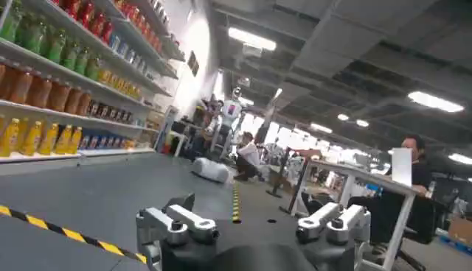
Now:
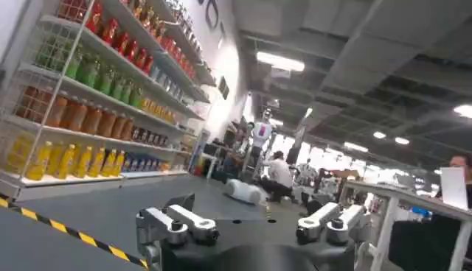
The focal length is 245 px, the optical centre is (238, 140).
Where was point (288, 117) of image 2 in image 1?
[259, 97]
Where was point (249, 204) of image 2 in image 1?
[217, 182]
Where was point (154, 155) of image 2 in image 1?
[116, 132]
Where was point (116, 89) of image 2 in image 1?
[69, 57]
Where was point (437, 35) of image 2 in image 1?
[400, 23]
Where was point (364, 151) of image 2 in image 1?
[329, 132]
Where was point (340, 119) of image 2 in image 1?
[308, 101]
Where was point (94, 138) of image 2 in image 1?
[44, 112]
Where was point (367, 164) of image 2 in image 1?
[331, 144]
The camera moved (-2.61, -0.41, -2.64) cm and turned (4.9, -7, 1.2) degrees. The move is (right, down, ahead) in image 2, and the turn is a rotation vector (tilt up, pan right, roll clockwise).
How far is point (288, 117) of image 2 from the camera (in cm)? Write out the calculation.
Match in image 1: (259, 97)
Lens distortion: small
With the camera's turn undone = (259, 97) rotated by (-4.9, 7, -1.2) degrees = (289, 117)
Shift in x = 289 − 288 = 1 px, too small to triangulate
Depth by eye ≈ 793.1 cm
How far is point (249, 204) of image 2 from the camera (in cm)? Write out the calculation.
Match in image 1: (217, 182)
Lens distortion: small
With the camera's turn undone = (217, 182) rotated by (-4.9, 7, -1.2) degrees = (248, 204)
Shift in x = 248 − 249 = -1 px, too small to triangulate
Depth by eye ≈ 405.9 cm
